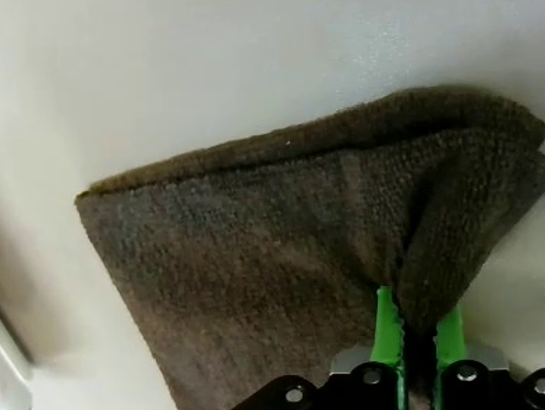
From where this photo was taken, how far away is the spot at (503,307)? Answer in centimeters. 14.7 centimeters
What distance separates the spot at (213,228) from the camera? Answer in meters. 0.163 meters
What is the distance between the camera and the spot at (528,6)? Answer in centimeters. 11.2 centimeters
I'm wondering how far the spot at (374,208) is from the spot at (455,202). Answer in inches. 0.9 inches
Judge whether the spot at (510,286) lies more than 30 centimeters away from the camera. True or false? False
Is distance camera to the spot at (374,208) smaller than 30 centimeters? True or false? True
